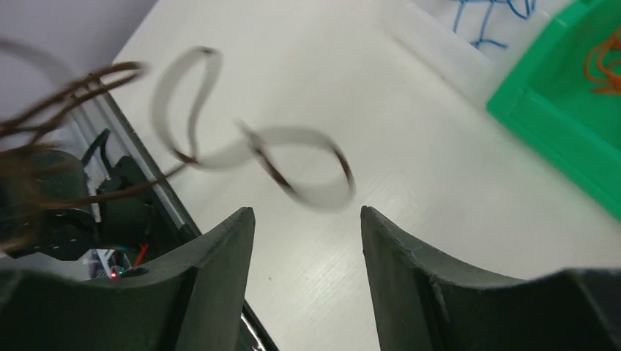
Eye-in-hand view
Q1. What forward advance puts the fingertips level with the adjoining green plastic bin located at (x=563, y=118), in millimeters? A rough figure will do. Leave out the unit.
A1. 63

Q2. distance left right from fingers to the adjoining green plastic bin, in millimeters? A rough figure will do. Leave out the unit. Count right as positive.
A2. +153

